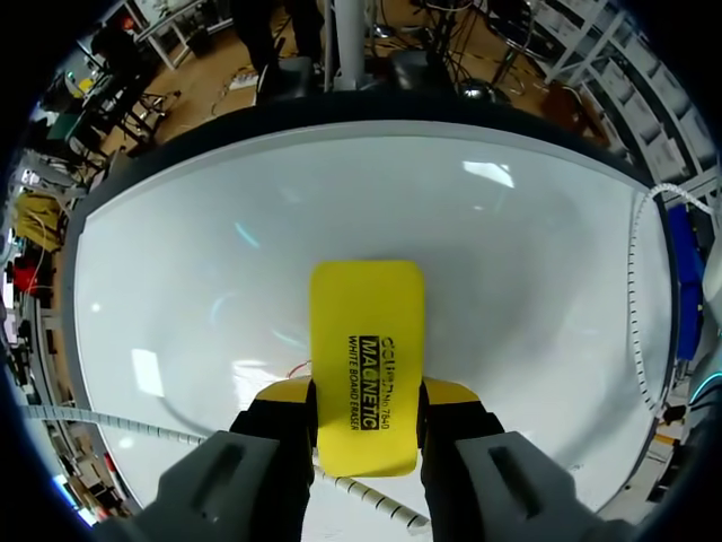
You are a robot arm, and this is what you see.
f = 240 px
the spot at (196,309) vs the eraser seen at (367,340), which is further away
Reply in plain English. Of the spot at (196,309) and the eraser seen at (367,340), the one with the larger depth is the spot at (196,309).
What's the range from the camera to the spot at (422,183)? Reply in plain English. The scene depth at the spot at (422,183) is 13.3 cm.
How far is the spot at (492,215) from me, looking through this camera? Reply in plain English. The distance from the camera to the spot at (492,215) comes out to 13.1 cm.
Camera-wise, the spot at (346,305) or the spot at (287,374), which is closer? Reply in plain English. Of the spot at (346,305) and the spot at (287,374), the lower depth value goes to the spot at (346,305).
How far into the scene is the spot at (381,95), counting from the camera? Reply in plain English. The spot at (381,95) appears at a camera distance of 14.1 cm.
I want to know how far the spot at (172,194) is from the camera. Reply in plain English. The distance between the lens and the spot at (172,194) is 13.4 cm.
